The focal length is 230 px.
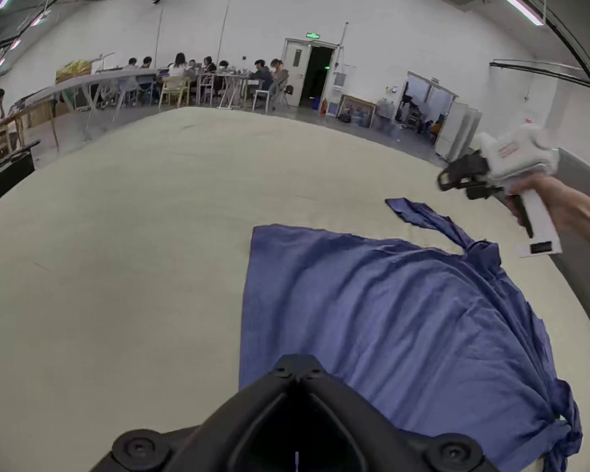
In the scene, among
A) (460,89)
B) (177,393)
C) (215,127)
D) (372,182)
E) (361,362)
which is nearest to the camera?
(177,393)

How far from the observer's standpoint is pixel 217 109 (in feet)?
3.575

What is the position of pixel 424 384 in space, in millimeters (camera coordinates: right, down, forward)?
(124, 138, 163)

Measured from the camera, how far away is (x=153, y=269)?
8.59 inches

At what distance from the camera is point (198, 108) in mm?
1098

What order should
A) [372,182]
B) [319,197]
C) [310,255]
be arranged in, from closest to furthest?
[310,255] → [319,197] → [372,182]

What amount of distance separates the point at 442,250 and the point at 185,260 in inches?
15.90

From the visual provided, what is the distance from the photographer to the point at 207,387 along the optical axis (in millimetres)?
140

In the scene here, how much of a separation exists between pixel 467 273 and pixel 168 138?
0.815m

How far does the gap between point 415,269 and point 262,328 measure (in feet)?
0.715

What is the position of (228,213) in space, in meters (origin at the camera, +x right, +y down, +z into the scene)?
(-0.096, -0.033, 0.323)

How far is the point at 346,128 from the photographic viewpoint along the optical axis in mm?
5133

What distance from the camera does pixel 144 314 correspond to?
17.5 centimetres

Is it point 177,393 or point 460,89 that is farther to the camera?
point 460,89

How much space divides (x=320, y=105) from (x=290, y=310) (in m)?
7.175

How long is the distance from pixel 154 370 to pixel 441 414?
10.08 inches

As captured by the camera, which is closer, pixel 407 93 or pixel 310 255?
pixel 310 255

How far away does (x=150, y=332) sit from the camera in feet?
0.533

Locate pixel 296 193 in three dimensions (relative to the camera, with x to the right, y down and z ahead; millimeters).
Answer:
(2, -77, 411)

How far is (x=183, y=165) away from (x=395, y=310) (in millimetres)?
464

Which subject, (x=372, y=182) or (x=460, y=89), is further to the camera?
(x=460, y=89)

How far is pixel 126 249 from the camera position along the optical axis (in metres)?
0.231

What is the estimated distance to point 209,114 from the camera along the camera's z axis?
0.962 meters
